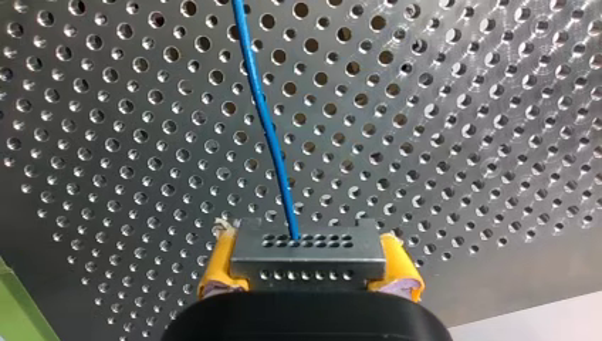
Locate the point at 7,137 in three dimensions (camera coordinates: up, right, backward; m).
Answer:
(0.029, -0.189, -0.274)

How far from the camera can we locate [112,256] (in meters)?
0.313

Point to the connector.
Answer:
(308, 249)

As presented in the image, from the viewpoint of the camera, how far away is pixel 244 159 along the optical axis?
0.281 meters

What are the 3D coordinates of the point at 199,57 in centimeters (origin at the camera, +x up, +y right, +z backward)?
(7.4, -6.1, -25.4)

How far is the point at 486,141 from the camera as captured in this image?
0.279m

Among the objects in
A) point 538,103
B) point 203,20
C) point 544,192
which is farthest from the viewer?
point 544,192

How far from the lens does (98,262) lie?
31.4 centimetres

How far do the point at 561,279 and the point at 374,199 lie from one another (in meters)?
0.158

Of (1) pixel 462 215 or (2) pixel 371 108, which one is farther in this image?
(1) pixel 462 215

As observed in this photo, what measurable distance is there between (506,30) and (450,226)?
13.1 centimetres

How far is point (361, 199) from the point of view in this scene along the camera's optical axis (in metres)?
0.293

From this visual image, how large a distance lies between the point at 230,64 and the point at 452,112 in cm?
14.0

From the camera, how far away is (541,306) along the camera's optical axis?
332mm

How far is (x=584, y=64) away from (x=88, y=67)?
0.297 metres

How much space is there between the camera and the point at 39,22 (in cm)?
24.6

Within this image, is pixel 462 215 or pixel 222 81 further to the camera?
pixel 462 215

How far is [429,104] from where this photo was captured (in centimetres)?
26.6
